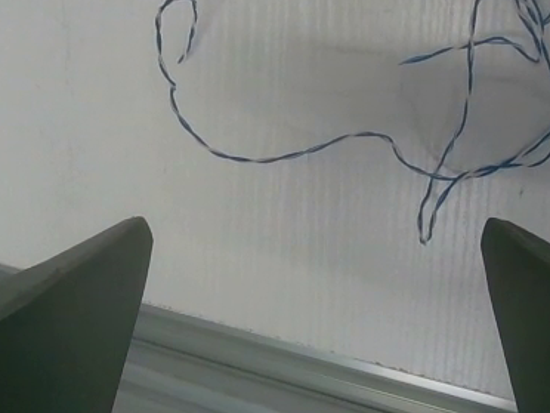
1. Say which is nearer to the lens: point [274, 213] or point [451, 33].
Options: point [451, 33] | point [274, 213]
point [451, 33]
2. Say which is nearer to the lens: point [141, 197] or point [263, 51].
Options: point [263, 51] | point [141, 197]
point [263, 51]
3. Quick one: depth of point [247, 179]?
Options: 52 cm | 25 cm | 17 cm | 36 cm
25 cm
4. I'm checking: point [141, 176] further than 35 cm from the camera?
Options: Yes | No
No
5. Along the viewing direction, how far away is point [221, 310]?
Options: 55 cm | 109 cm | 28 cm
28 cm
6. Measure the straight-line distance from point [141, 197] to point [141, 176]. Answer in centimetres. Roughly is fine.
1 cm
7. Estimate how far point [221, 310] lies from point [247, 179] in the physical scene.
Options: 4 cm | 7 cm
7 cm
